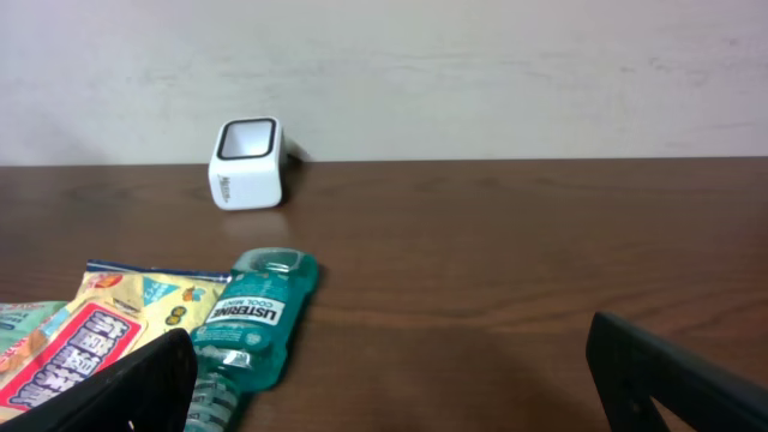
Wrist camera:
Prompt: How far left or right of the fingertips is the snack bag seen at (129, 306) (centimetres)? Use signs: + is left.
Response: +19.8

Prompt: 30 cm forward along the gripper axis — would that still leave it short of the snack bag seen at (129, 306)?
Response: No.

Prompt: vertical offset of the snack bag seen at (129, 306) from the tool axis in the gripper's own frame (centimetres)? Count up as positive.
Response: -12.0

